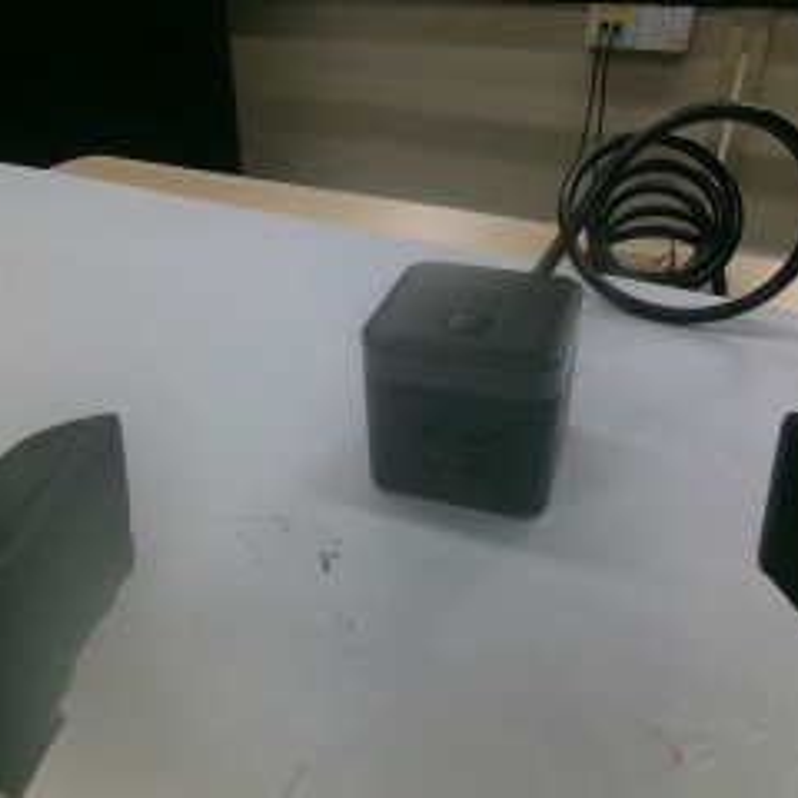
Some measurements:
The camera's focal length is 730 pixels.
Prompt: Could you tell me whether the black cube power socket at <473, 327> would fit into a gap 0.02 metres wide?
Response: no

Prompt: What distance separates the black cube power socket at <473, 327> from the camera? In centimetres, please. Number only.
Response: 21.0

